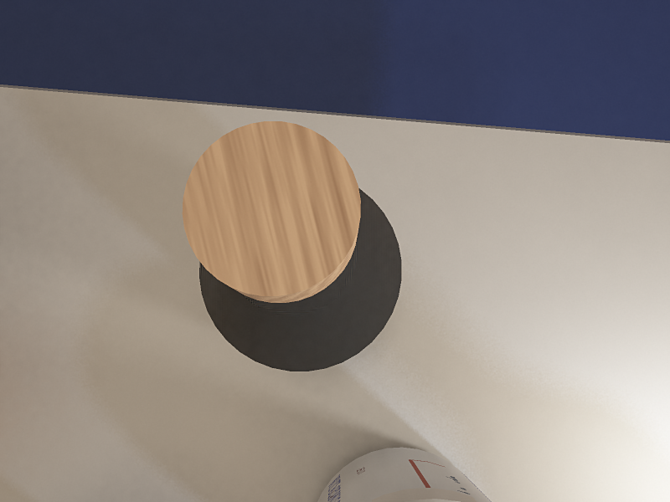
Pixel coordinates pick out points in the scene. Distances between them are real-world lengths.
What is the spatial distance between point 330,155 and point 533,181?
256mm

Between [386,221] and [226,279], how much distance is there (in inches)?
3.91

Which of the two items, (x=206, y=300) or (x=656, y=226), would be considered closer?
(x=206, y=300)

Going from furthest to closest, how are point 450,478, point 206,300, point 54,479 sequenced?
point 54,479, point 450,478, point 206,300

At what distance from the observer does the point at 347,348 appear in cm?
20.2

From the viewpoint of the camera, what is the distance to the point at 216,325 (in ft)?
0.687

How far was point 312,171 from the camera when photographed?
0.122 m

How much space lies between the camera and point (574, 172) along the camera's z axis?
0.358 m

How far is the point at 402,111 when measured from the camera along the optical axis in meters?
1.058

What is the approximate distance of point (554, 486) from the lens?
33.7 cm

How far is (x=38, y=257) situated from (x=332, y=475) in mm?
177

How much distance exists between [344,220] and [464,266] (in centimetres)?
24.0

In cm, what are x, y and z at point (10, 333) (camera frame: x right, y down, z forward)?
(-15.7, 4.0, 34.8)

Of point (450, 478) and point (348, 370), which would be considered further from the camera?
point (348, 370)

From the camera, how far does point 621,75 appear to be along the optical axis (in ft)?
3.491

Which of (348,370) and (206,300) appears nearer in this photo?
(206,300)

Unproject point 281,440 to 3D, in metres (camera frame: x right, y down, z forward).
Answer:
(-0.025, 0.090, 0.341)

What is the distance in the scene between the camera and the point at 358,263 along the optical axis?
17.5 centimetres

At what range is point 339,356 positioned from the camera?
204 millimetres

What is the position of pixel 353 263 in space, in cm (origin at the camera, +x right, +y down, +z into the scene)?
(0.4, 0.3, 16.1)

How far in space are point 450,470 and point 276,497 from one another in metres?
0.091

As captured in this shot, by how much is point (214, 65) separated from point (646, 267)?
2.754ft

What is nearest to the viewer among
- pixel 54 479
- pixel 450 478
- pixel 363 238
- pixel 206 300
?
pixel 363 238
